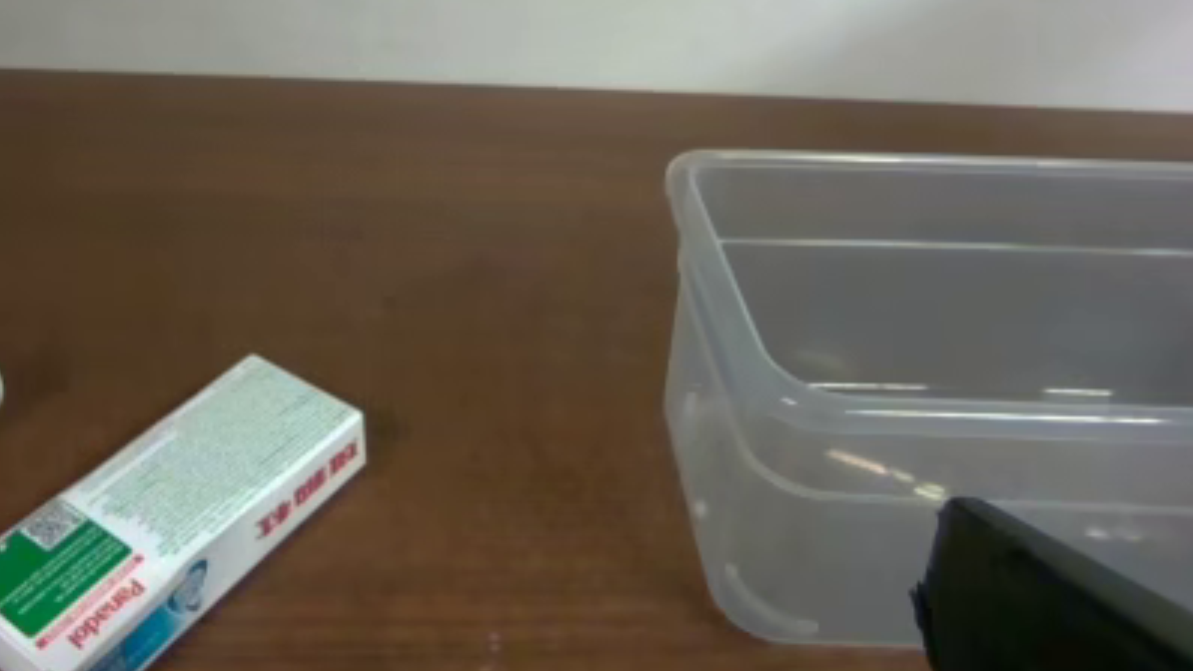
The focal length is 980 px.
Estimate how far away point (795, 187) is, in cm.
33.3
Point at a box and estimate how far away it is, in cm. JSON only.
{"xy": [124, 558], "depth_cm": 26.8}
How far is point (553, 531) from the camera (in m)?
0.317
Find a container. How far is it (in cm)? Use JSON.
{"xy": [1065, 336], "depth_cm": 36.3}
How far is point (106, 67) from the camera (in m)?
0.638
